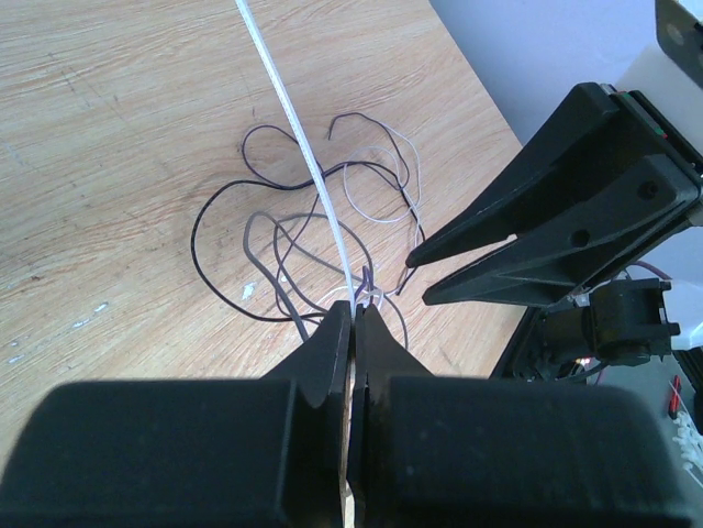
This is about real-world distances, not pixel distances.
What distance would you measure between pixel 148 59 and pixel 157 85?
0.079 ft

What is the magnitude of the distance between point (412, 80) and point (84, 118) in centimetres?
39.7

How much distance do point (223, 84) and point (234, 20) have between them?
0.080m

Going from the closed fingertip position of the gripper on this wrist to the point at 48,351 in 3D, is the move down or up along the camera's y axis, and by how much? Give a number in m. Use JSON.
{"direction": "down", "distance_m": 0.036}

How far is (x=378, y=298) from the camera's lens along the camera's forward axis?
1.412ft

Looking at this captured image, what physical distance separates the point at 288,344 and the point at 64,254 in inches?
6.87

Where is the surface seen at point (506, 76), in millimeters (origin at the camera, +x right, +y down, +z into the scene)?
(255, -310, 701)

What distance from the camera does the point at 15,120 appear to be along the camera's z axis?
291 mm

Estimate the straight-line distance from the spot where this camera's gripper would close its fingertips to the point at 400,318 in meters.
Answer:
0.298

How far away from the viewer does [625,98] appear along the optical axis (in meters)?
0.188

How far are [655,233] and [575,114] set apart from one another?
0.066 meters

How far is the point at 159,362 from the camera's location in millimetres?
300

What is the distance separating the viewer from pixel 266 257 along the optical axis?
371mm

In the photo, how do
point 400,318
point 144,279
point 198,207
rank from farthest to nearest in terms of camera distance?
point 400,318
point 198,207
point 144,279

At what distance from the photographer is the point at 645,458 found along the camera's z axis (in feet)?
0.099

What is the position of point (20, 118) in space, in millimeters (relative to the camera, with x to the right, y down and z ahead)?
(-228, -101, 292)

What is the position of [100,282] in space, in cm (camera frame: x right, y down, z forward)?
(-17.3, 1.2, 29.3)

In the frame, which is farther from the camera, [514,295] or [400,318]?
[400,318]

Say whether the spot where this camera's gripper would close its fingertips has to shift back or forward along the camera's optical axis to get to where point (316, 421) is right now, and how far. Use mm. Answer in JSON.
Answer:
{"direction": "back", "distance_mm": 106}

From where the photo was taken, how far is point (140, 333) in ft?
0.978

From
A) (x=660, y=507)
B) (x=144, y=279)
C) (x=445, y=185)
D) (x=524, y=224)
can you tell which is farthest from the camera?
(x=445, y=185)

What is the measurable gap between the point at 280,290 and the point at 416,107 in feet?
1.073

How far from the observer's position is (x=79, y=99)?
0.318 metres

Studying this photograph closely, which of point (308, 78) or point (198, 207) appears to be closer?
point (198, 207)

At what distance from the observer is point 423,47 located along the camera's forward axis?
1.974 ft

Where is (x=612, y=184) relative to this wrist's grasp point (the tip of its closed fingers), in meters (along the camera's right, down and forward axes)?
(0.116, -0.052, 0.030)

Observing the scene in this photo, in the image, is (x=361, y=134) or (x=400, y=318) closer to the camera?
(x=400, y=318)
